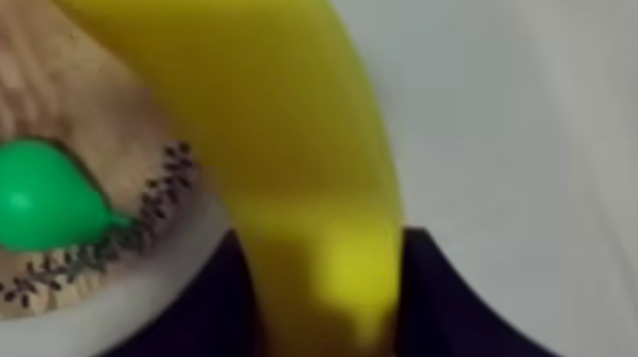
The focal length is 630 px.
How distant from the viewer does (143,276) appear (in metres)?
0.375

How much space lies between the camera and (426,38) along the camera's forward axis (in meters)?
0.435

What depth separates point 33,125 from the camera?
360 mm

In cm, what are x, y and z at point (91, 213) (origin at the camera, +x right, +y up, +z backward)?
(-12.6, -2.1, -33.6)

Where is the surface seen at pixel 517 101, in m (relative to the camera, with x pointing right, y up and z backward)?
(0.147, 0.057, -0.452)

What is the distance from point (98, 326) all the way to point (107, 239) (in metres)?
0.056

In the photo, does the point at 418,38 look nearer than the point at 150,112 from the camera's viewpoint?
No

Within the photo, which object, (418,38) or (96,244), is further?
(418,38)

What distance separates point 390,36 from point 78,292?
0.872 feet

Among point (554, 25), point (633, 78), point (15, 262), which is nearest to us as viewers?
point (15, 262)

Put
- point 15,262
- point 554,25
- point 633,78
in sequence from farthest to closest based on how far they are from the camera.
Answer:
point 554,25 > point 633,78 > point 15,262

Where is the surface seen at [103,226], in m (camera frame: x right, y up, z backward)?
(-0.124, -0.028, -0.347)

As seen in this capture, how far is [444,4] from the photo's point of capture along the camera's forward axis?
0.441m

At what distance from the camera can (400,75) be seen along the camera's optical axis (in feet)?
1.406

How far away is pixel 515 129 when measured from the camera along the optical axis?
0.450 m

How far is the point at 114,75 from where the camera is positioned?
373 millimetres

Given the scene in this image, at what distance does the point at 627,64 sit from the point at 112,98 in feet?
1.120

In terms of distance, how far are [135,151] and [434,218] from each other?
203 millimetres

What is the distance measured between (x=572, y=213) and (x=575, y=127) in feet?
0.219

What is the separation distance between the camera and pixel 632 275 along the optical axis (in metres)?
0.466

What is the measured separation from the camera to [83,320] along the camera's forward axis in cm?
36.3

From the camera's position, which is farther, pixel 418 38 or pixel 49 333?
pixel 418 38

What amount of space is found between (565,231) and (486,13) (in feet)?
0.581
